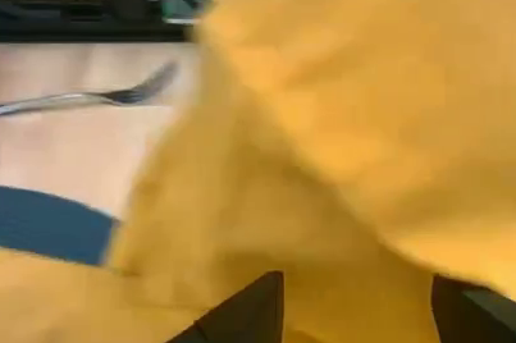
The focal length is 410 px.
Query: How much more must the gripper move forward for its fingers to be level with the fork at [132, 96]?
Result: Roughly 0.298 metres.
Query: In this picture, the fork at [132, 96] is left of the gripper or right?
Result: Left.
